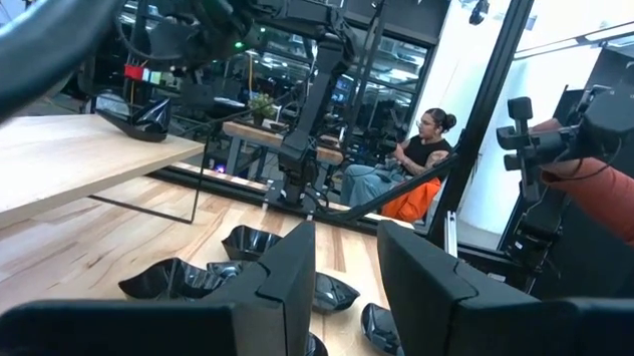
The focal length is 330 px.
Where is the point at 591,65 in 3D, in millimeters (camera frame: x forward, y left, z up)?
(3055, -2615, 1071)

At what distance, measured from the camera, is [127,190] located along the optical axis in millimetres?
660

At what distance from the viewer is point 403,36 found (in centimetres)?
401.9

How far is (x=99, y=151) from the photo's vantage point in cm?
37.0

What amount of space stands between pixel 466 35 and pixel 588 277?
290.9 cm

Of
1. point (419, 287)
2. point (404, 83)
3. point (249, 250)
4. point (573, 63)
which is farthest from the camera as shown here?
point (404, 83)

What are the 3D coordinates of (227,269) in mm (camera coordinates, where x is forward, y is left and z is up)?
(429, 119, -121)

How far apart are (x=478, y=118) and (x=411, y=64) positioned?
3638mm

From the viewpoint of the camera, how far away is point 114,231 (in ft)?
1.64

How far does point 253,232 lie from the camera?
1.775 feet

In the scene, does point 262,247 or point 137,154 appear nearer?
point 137,154

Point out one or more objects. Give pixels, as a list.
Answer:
- seated person [412,162]

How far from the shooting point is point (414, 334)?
7.7 centimetres

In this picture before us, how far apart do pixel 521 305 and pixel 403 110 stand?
4.28 meters

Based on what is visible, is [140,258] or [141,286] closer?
[141,286]

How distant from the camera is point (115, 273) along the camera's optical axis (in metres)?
0.41

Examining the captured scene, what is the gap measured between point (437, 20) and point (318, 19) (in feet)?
12.78

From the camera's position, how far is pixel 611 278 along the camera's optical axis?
1745 mm
